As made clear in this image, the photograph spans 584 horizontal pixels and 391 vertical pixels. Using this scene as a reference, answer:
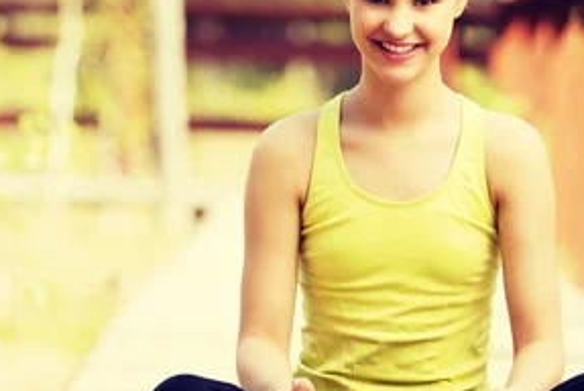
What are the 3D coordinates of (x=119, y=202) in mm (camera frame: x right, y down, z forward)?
(-1113, 46, 24006)

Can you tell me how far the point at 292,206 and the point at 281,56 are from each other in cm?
2503

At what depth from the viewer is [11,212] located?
25.2 meters

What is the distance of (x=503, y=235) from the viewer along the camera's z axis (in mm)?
6442

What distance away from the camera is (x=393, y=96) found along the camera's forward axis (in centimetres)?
650

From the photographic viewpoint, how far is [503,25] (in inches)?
1101

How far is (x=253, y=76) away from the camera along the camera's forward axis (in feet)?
206

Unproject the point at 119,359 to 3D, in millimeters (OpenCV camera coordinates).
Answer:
(-532, 504, 11487)

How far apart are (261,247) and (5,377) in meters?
6.58

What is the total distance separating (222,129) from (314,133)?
23.9 m

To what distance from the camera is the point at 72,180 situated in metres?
24.1

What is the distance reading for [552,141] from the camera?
20.4 meters

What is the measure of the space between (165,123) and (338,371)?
19.1m

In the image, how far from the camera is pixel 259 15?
31.3 metres

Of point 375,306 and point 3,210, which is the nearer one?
point 375,306

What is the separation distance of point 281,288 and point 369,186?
0.23m

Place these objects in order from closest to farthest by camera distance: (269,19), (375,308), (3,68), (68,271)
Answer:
1. (375,308)
2. (68,271)
3. (269,19)
4. (3,68)

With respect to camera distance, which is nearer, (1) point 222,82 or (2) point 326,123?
(2) point 326,123

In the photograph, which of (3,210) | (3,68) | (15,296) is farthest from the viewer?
(3,68)

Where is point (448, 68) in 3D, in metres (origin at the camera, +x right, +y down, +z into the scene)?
(1.22, -0.99, 28.99)

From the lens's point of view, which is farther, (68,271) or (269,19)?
(269,19)

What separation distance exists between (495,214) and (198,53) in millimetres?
25279

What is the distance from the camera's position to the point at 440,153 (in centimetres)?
649
